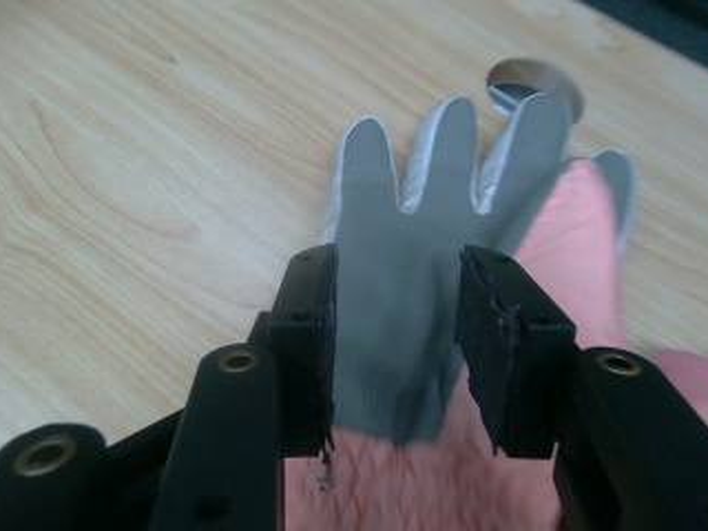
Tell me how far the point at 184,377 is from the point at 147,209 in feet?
0.227

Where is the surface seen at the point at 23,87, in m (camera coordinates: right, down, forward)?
(-0.144, -0.077, 0.206)

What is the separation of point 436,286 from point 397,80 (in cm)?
12.7

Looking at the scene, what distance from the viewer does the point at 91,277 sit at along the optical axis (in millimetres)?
171

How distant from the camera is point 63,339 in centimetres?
16.0

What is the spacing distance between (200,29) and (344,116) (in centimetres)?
8.7

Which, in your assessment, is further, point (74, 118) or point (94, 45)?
point (94, 45)

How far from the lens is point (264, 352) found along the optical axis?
7.3 cm

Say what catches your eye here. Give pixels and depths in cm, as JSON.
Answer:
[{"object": "grey glove", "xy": [403, 222], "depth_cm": 16.3}, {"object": "pink glove", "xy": [576, 242], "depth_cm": 13.1}]

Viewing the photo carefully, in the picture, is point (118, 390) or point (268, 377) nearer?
point (268, 377)

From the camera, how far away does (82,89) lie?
0.686ft

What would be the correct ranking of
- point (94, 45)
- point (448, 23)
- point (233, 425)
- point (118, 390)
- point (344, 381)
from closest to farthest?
point (233, 425) → point (344, 381) → point (118, 390) → point (94, 45) → point (448, 23)

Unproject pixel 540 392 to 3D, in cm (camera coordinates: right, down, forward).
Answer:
(3.0, 2.0, 7.6)

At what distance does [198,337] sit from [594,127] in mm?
205

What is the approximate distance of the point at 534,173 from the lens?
179mm

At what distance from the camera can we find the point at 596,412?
0.204ft

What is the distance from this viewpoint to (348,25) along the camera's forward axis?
248 millimetres

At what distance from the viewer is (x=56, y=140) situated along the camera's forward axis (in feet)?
0.642
